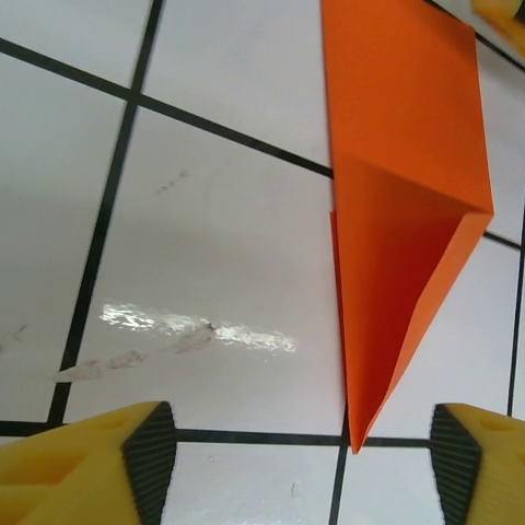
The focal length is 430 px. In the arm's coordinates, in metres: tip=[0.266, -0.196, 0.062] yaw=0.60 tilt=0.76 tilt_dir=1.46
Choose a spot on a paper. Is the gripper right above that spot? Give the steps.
Paper: at (403, 164)
Where the gripper would land: (213, 382)
Error right in the image ~ 0.084 m
Error up in the image ~ 0.086 m
Image right, in the arm's axes = (cos(yaw), sin(yaw)) = (cos(0.60), sin(0.60)) = (0.825, 0.565)
Image up, in the arm's axes = (-sin(yaw), cos(yaw)) = (-0.565, 0.825)
Move = error right * image right + error up * image up = 0.084 * (0.825, 0.565) + 0.086 * (-0.565, 0.825) = (0.021, 0.118) m
Goal = tip + move = (0.266, -0.196) + (0.021, 0.118) = (0.287, -0.078) m
Length of the move = sqrt(0.021**2 + 0.118**2) = 0.120 m
Lined up (within 0.02 m)? 0.120 >= 0.02, so no
